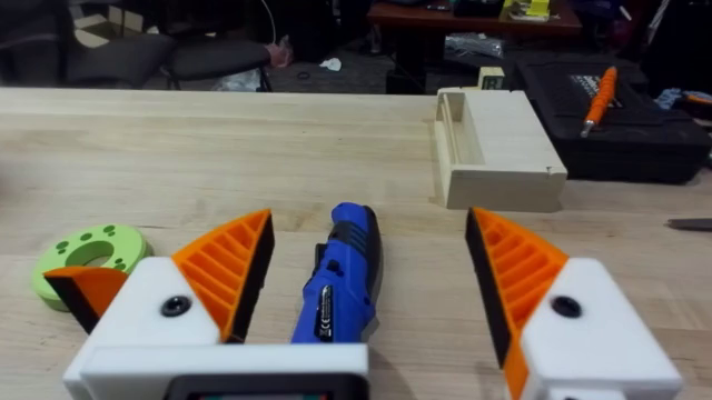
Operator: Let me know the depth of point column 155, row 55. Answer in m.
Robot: 1.820 m
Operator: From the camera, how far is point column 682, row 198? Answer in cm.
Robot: 44.4 cm
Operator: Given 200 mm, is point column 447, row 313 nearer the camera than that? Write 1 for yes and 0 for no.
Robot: 0
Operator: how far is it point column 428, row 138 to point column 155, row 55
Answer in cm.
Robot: 171.7 cm
